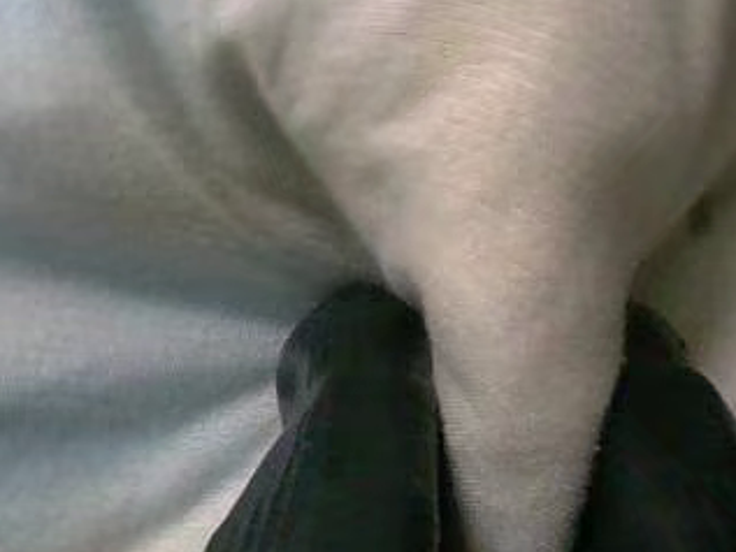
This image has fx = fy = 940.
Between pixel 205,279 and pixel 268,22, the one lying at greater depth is pixel 205,279.
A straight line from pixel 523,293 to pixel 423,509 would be 1.6 centimeters long.
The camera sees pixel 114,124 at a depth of 7.6 centimeters.
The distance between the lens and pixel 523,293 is 6.6 centimeters.
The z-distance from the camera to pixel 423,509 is 6.3 centimeters.
